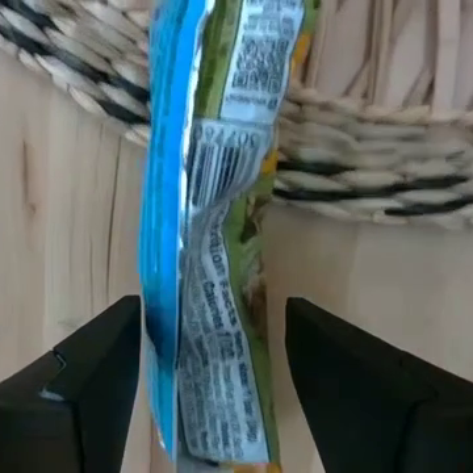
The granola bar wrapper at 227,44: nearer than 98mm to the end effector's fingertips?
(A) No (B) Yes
(B) Yes
